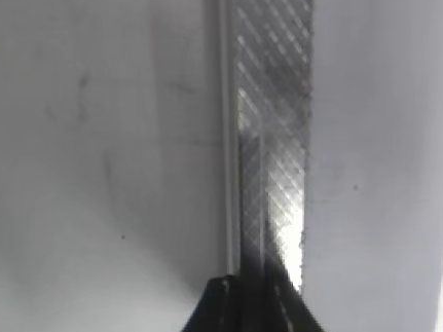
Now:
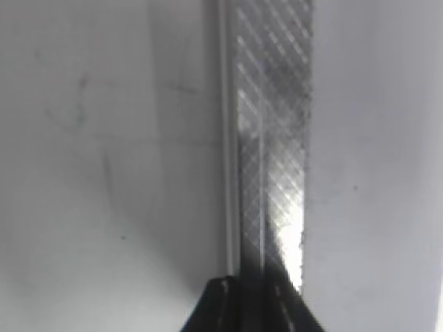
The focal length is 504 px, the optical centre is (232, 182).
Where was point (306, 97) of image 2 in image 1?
[306, 96]
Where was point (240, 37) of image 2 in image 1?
[240, 36]
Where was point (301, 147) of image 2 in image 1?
[301, 146]
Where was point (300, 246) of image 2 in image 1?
[300, 245]
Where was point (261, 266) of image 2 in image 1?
[261, 266]
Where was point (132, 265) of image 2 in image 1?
[131, 266]
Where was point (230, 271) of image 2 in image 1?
[231, 271]
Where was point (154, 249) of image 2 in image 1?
[154, 249]
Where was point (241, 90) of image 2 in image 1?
[241, 90]
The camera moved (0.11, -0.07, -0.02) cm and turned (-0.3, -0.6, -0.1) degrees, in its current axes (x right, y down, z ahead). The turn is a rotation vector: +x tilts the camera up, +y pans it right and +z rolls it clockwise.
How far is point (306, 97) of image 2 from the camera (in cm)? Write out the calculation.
In image 1: (306, 96)
Lens distortion: small
Corrected for the turn = (306, 96) rotated by (0.3, 0.6, 0.1) degrees = (312, 93)
Shift in x = 312 − 306 = 6 px, too small to triangulate
Depth ≈ 10.9 cm
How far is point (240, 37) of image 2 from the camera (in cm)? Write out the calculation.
In image 1: (240, 36)
Lens distortion: small
Corrected for the turn = (240, 36) rotated by (0.3, 0.6, 0.1) degrees = (246, 33)
Shift in x = 246 − 240 = 6 px, too small to triangulate
Depth ≈ 10.0 cm
